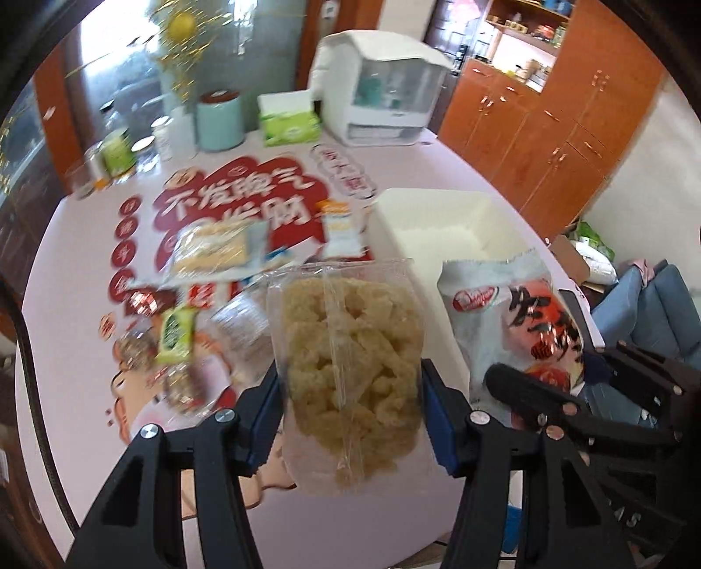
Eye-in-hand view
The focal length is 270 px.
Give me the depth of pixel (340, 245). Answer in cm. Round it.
I'd say 37 cm.
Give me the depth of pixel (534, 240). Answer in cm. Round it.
I'd say 52 cm.
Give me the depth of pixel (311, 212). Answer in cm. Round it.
I'd say 43 cm.
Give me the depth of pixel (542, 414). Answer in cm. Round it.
I'd say 8 cm.
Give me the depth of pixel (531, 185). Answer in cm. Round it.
I'd say 145 cm.
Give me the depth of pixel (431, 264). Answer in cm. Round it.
I'd say 41 cm.
